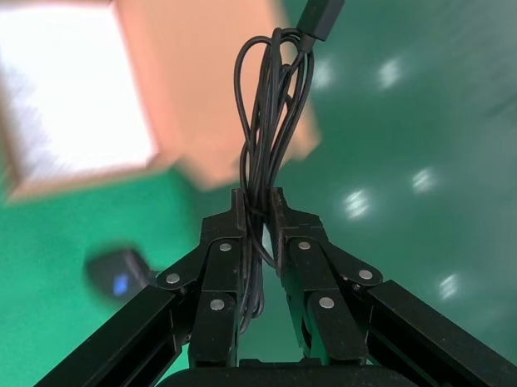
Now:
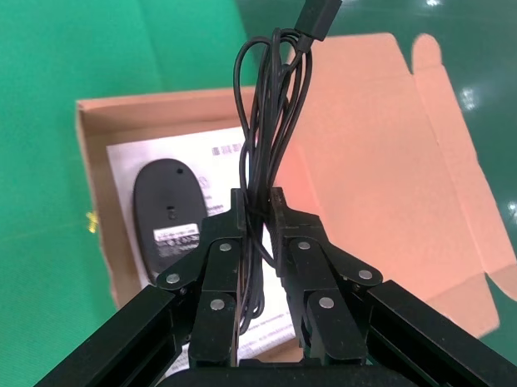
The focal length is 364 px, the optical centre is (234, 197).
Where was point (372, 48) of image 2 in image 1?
out of view
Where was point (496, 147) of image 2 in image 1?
[327, 49]
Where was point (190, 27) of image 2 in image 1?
out of view
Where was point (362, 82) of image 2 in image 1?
out of view
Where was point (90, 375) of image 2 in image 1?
on the gripper
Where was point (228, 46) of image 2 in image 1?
out of view
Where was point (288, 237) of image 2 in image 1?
on the gripper
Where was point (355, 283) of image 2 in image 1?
on the gripper
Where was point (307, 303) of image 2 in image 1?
on the gripper
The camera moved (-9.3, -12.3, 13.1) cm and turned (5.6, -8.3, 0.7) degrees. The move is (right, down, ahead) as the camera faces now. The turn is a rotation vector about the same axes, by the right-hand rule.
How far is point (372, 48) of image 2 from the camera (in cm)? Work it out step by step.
Same point in image 1: out of view, so can't triangulate
Depth by eye ≈ 39.1 cm
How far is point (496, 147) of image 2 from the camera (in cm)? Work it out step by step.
Same point in image 1: (327, 49)
Lens distortion: small
Without the rotation = (327, 49) rotated by (-5.6, 8.3, -0.7) degrees = (380, 82)
Disparity in x = 380 − 496 = -116 px
Pixels from centre = 380 − 234 = 146 px
Depth = (focal length × move right − pixels from centre × move ahead) ÷ disparity = (364 × (-9.3) − 146 × 13.1) ÷ (-116) = (-3385.2 − 1912.6) ÷ (-116) = -5297.8 ÷ (-116) = 45.7 cm
